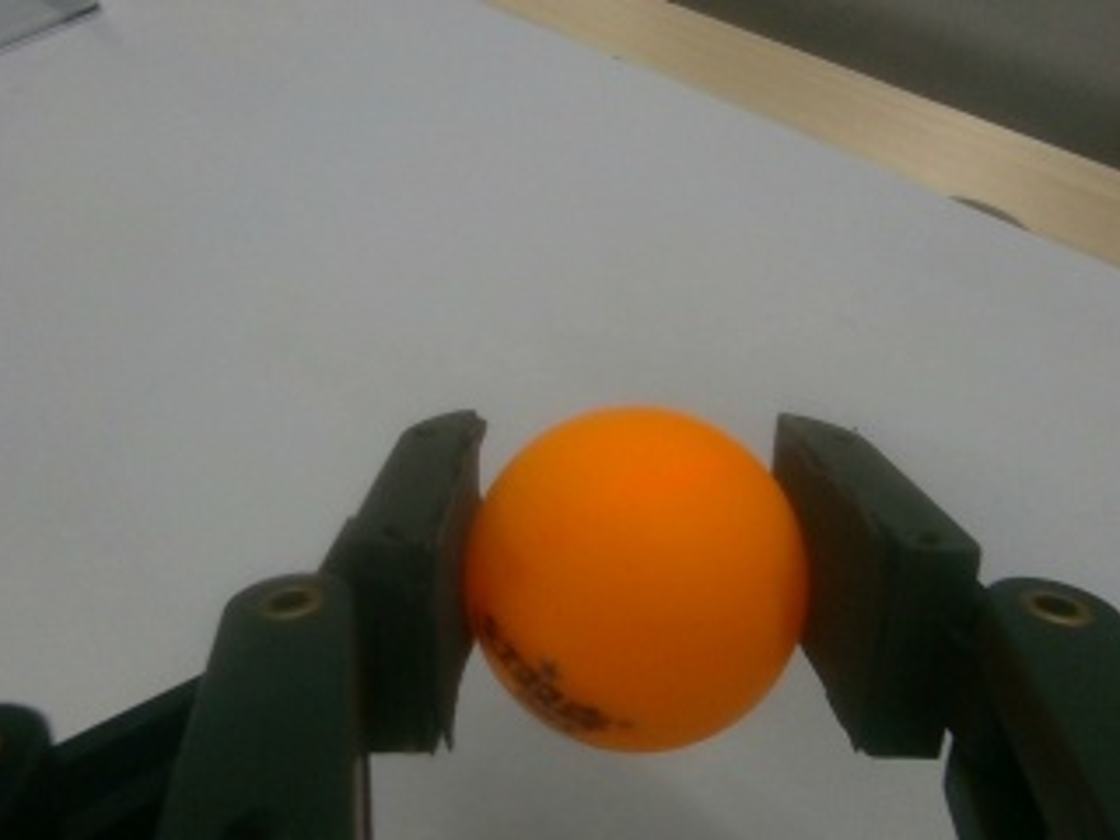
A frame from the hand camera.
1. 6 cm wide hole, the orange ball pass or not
Yes
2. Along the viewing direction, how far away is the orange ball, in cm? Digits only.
7.1
